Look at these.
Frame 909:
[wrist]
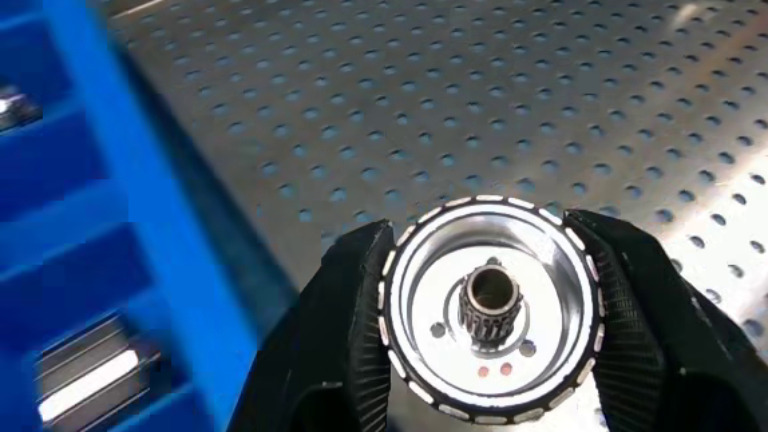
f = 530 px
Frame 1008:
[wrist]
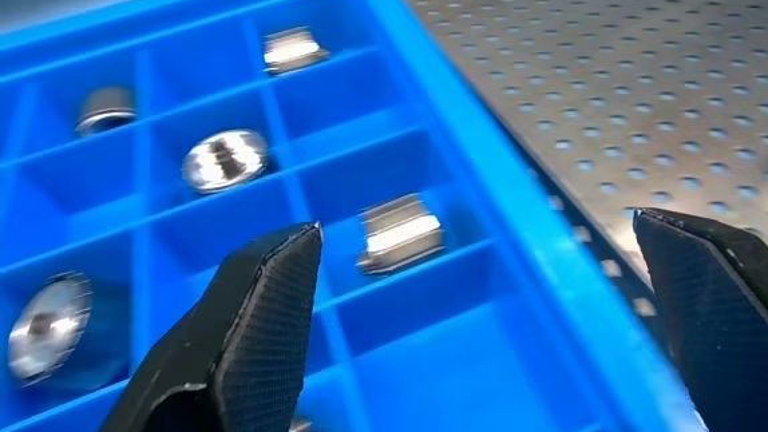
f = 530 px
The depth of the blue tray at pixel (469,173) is 158 millimetres.
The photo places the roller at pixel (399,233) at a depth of 160 millimetres.
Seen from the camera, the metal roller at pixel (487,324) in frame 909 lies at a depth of 82 millimetres.
